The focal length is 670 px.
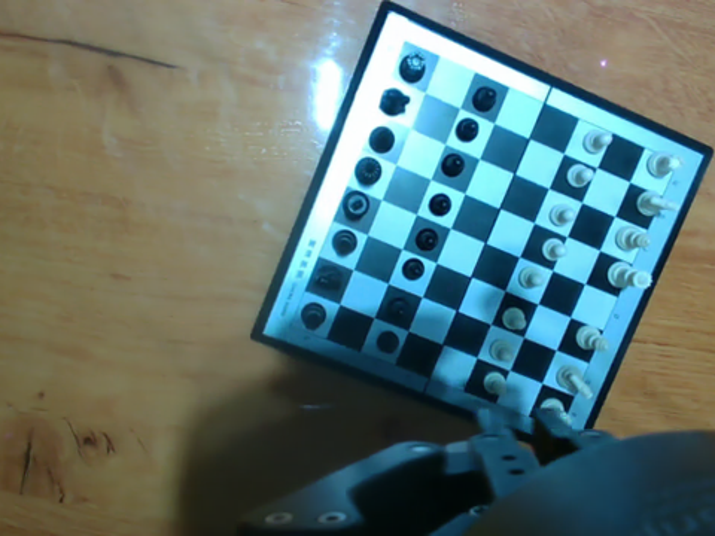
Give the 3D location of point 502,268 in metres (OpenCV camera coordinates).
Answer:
(0.089, 0.000, 0.406)

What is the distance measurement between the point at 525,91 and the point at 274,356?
0.222 meters

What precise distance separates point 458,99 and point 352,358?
0.548 feet

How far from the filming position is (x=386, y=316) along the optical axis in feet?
1.335

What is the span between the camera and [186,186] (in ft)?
1.348

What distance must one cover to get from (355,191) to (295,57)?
8.8 cm

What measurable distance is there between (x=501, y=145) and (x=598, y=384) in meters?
0.162

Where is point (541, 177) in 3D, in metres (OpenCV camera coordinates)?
(0.111, -0.055, 0.401)

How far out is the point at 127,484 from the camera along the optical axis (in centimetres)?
42.9

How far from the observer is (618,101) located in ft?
1.351

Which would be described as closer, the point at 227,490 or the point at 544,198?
the point at 544,198

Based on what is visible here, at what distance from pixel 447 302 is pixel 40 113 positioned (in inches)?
10.28

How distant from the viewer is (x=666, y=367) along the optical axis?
16.98 inches

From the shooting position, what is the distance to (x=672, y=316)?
0.428 meters

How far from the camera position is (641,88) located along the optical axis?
41.2 cm

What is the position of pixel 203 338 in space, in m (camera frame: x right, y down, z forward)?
(-0.094, 0.043, 0.420)

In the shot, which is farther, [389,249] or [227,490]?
[227,490]

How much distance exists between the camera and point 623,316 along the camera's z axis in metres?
0.412

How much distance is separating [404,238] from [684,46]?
0.699 ft

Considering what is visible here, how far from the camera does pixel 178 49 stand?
0.402 metres
